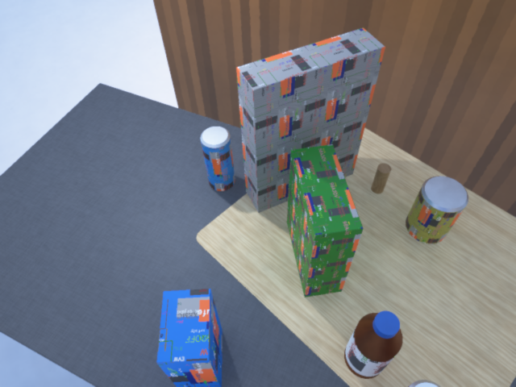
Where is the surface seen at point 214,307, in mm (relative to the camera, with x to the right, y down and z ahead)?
(-60, 155, 558)

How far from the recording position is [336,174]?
0.582 meters

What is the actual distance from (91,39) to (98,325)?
2.106 metres

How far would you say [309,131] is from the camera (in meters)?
0.671

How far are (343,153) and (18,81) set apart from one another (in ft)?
6.605

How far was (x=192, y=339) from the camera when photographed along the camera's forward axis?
1.610 feet

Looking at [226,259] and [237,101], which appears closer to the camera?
[226,259]

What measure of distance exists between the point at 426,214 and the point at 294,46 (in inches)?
22.69

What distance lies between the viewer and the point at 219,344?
60.7 cm

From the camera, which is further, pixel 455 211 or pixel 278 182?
pixel 278 182

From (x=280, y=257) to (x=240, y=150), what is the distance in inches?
10.66

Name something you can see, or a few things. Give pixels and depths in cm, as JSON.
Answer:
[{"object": "bottle", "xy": [373, 344], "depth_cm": 51.7}]

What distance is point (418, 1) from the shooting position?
83.4 centimetres

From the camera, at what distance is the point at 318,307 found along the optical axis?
67.4cm

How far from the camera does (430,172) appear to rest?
83.7cm

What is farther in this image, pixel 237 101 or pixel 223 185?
pixel 237 101

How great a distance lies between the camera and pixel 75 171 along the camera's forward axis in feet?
2.829

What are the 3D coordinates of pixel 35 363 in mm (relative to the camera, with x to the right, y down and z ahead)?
(-697, 531, 1287)
